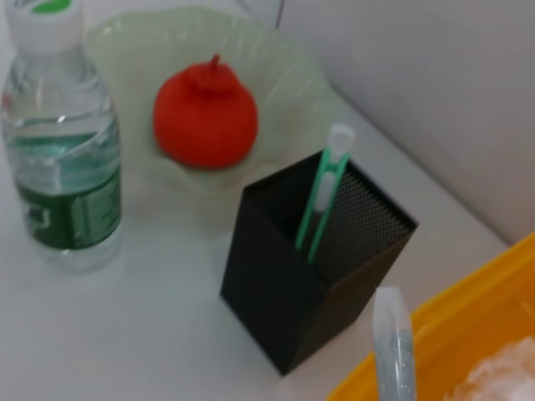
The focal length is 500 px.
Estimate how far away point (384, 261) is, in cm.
27.8
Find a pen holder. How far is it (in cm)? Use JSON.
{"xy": [292, 302], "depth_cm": 27.3}
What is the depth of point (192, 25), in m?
0.475
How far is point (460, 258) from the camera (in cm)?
41.4
